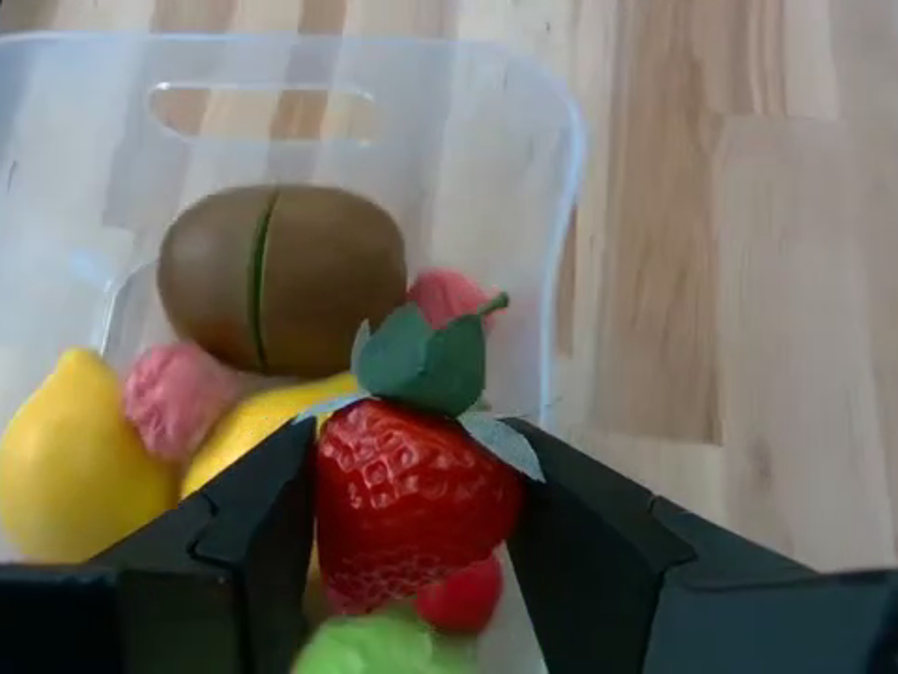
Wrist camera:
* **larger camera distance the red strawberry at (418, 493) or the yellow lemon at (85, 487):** The yellow lemon
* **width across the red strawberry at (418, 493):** 29 mm
